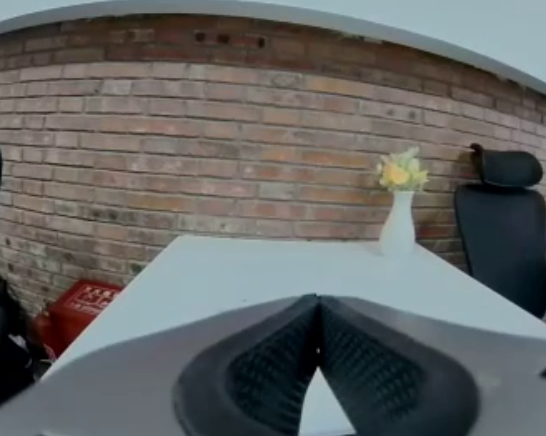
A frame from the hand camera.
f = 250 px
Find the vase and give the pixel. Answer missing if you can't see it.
[397, 218]
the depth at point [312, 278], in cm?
About 59.4 cm.
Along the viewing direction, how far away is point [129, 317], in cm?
About 41.1 cm.
